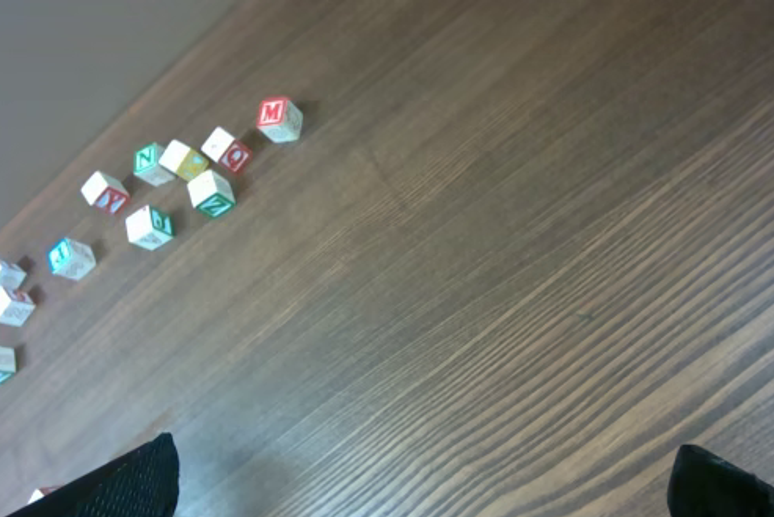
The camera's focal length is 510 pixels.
Operator: How wide should I open the fingers to get around the numbered block near (x=280, y=117)?
Robot: 1.6 inches
Operator: How much distance separates the camera from the numbered block near (x=280, y=117)?
Robot: 19.0 inches
Operator: Estimate the real-world distance between the numbered block near (x=280, y=117) and the pale wooden cube near (x=0, y=274).
Robot: 14.8 inches
